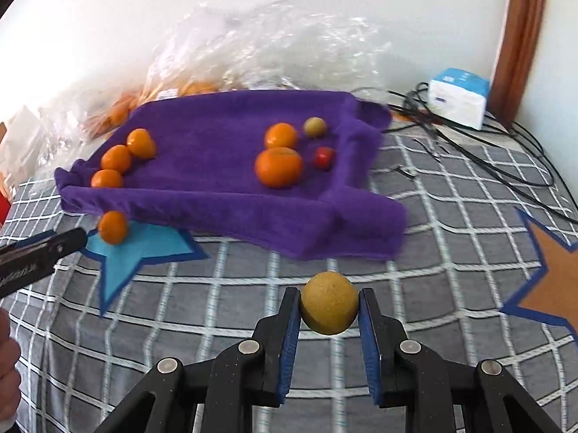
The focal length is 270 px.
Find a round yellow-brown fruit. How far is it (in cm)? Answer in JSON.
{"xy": [329, 308], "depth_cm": 10.2}
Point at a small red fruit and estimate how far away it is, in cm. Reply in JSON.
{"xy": [324, 157], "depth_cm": 24.9}
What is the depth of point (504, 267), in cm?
18.7
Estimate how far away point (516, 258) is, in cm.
19.4
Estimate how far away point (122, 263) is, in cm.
18.9
